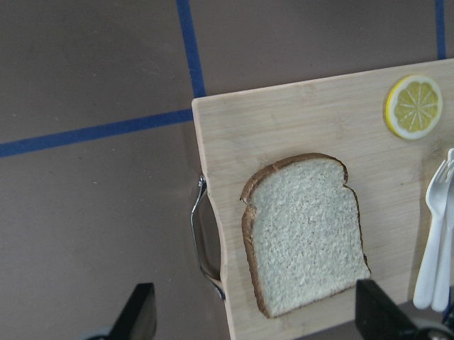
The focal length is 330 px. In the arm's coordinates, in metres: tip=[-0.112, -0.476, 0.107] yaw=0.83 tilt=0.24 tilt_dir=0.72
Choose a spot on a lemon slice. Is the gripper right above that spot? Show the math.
Lemon slice: pixel (413, 106)
Where the gripper would land: (207, 218)
Gap right in the picture ≈ 0.187 m
Gap up in the picture ≈ 0.091 m
Picture right, in the arm's axes = (cos(yaw), sin(yaw)) = (cos(0.83), sin(0.83)) = (0.675, 0.738)
Picture up, in the arm's axes = (-sin(yaw), cos(yaw)) = (-0.738, 0.675)
Move = gap right × picture right + gap up × picture up = 0.187 × (0.675, 0.738) + 0.091 × (-0.738, 0.675) = (0.059, 0.199) m
Goal = tip + move = (-0.112, -0.476) + (0.059, 0.199) = (-0.053, -0.277) m
Length of the move = √(0.059² + 0.199²) = 0.208 m
Lined up (within 0.02 m)? 0.208 ≥ 0.02, so no
